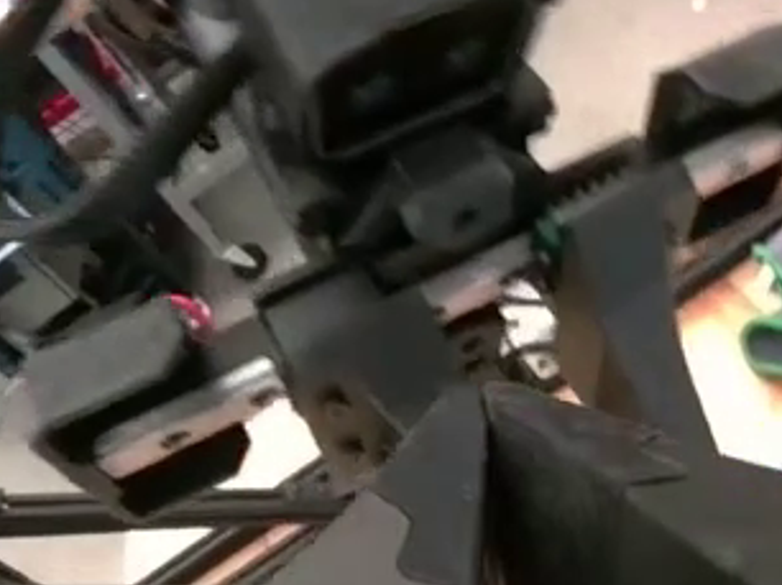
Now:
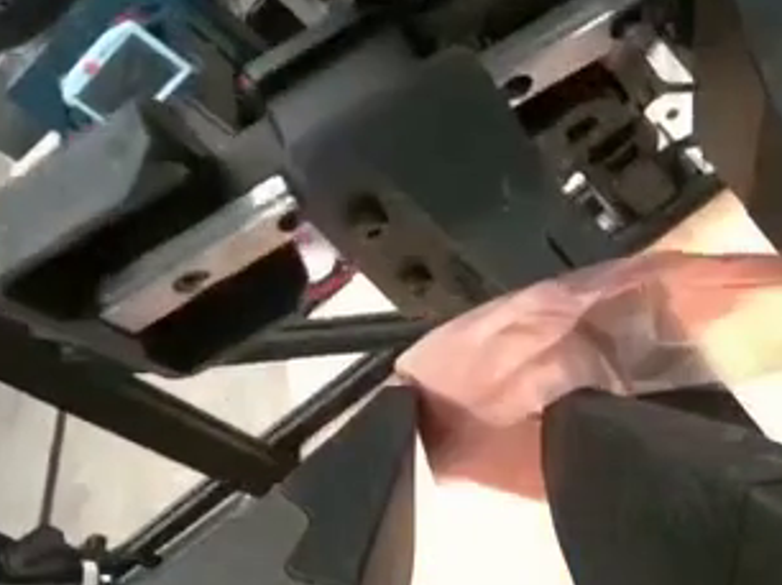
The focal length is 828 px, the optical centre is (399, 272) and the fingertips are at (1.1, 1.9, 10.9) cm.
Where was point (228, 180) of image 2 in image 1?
[210, 363]
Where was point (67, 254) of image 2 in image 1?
[103, 411]
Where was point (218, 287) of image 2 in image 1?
[195, 445]
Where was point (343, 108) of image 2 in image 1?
[331, 323]
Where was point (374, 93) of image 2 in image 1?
[353, 314]
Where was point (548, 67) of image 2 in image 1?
[459, 302]
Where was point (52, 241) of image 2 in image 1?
[95, 399]
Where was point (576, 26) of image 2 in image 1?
[480, 277]
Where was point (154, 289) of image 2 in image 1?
[142, 445]
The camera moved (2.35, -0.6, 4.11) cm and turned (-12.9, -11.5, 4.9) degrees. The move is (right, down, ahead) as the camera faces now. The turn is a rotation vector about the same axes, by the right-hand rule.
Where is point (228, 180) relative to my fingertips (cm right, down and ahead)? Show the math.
In image 1: (210, 363)
Lens distortion: small
With the camera's turn undone = (210, 363) rotated by (12.9, 11.5, -4.9) degrees = (380, 184)
Parallax in x = 380 - 228 = 152 px
Pixels from centre = 380 - 399 = -19 px
Depth = (focal length * move right - pixels from centre * move ahead) / parallax = (828 * 2.35 - (-19) * 4.11) / 152 = (1945.8 - (-78.09)) / 152 = 2023.89 / 152 = 13.3 cm
Right of the camera = (x - centre x) * depth / focal length = (228 - 399) * 13.3 / 828 = -2.7 cm
Down from the camera = (y - centre y) * depth / focal length = (180 - 272) * 13.3 / 828 = -1.5 cm
From the fingertips = (right, down, depth) - fingertips = (-2.7, -1.5, 13.3) - (1.1, 1.9, 10.9) = (-3.8, -3.4, 2.4) cm
Between the fingers? no
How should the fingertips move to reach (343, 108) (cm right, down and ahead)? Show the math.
In image 1: (331, 323)
Lens distortion: small
With the camera's turn undone = (331, 323) rotated by (12.9, 11.5, -4.9) degrees = (495, 133)
Parallax in x = 495 - 343 = 152 px
Pixels from centre = 495 - 399 = 96 px
Depth = (focal length * move right - pixels from centre * move ahead) / parallax = (828 * 2.35 - 96 * 4.11) / 152 = (1945.8 - 394.56) / 152 = 1551.24 / 152 = 10.2 cm
Right of the camera = (x - centre x) * depth / focal length = (343 - 399) * 10.2 / 828 = -0.7 cm
Down from the camera = (y - centre y) * depth / focal length = (108 - 272) * 10.2 / 828 = -2.0 cm
From the fingertips = (right, down, depth) - fingertips = (-0.7, -2.0, 10.2) - (1.1, 1.9, 10.9) = (-1.8, -3.9, -0.7) cm
Between the fingers? no
